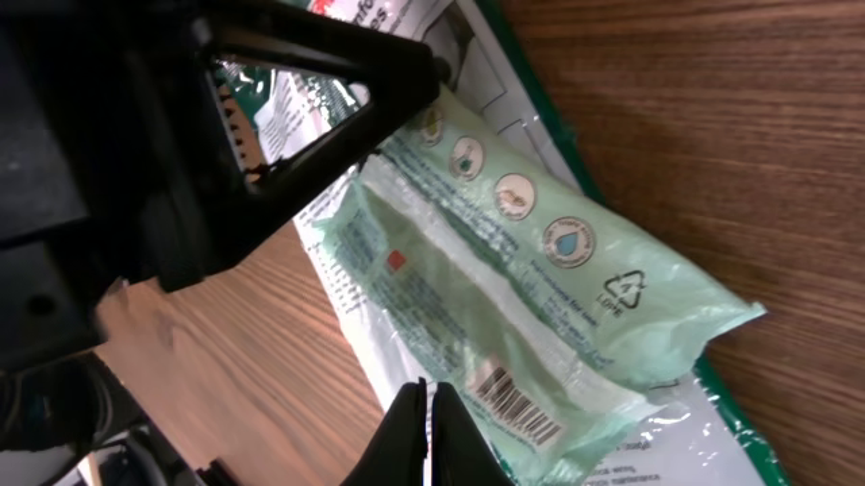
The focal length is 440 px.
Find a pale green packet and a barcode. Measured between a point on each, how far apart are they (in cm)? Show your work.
Pale green packet: pixel (616, 292), depth ~ 12.0 cm
Barcode: pixel (503, 398), depth ~ 14.2 cm
Offset in the image plane ~ 4.6 cm
Depth offset = 14.2 - 12.0 = 2.2 cm
Total distance = sqrt(offset in the image plane**2 + depth offset**2) = sqrt(4.6**2 + 2.2**2) = 5.1 cm
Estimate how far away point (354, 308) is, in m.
0.21
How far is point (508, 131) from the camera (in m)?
0.14
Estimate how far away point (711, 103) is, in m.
0.11
